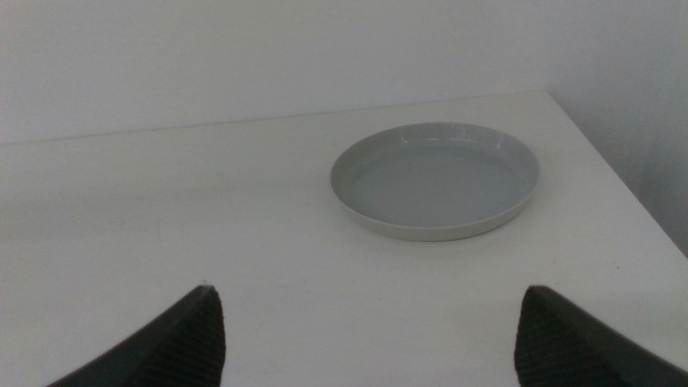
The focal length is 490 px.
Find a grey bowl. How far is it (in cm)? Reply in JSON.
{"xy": [435, 177], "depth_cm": 45.6}
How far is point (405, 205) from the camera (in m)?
0.42
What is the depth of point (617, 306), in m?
0.31
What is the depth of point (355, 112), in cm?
61.4
